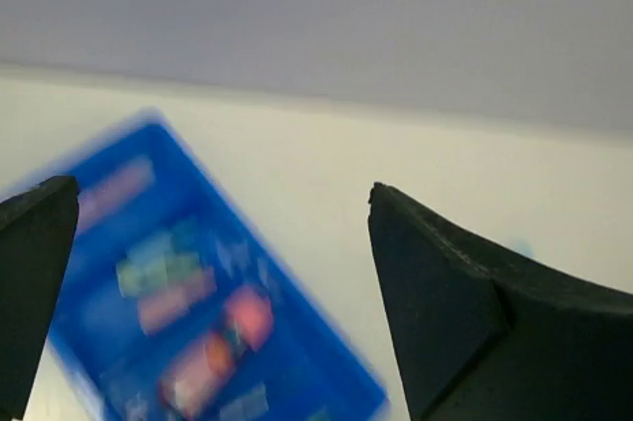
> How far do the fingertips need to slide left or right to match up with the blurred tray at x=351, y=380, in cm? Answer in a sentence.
The lateral shift required before the jaws line up with the blurred tray at x=351, y=380 is 10.2 cm right.
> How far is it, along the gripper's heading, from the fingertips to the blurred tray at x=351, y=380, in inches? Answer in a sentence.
Looking down the gripper's axis, the fingertips are behind the blurred tray at x=351, y=380 by 1.8 in.
